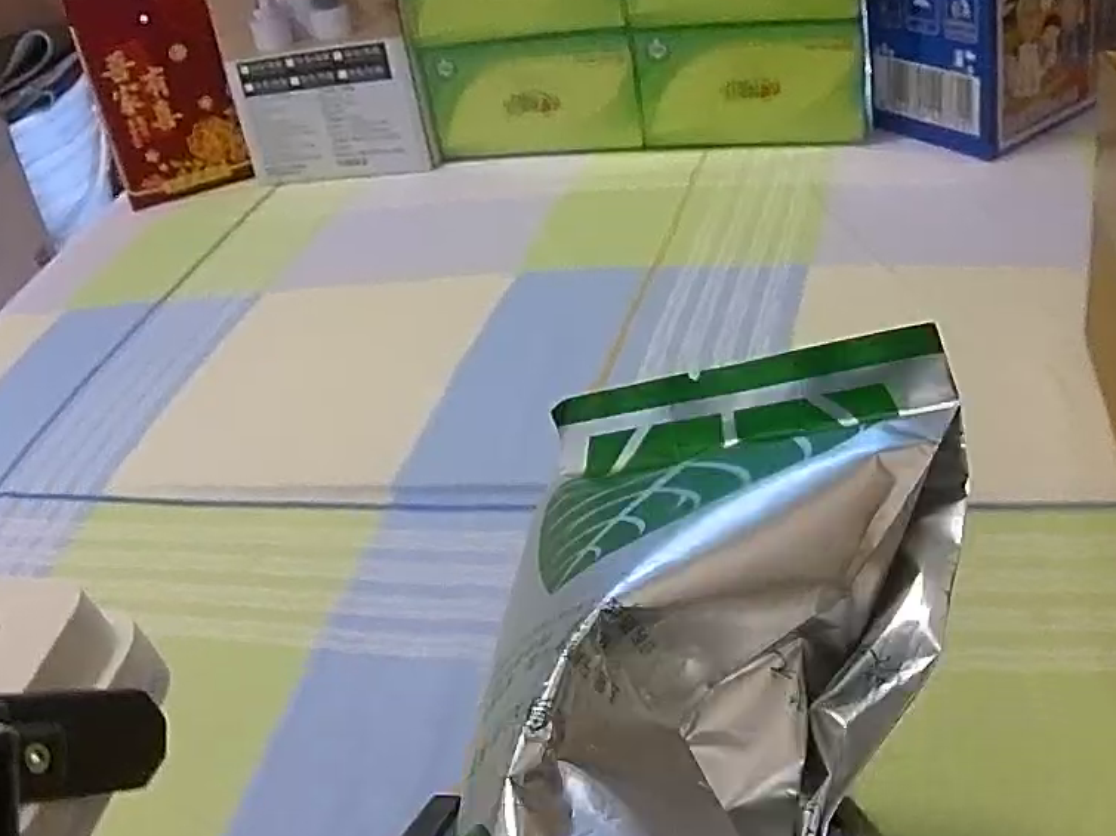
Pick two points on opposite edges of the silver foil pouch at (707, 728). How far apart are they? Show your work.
Real size ≈ 4.5 cm
Endpoints: (491, 675), (862, 767)
Size in pixels = sqrt((862 - 491)^2 + (767 - 675)^2) = 382 px
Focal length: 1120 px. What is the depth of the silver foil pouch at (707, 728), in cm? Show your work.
Depth = focal length * real size / size in pixels = 1120 * 4.5 / 382 = 13.2 cm
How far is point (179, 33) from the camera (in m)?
0.62
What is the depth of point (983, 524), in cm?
36.9
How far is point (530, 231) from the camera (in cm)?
57.7
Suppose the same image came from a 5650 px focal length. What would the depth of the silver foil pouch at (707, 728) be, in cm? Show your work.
Depth = focal length * real size / size in pixels = 5650 * 4.5 / 382 = 66.6 cm
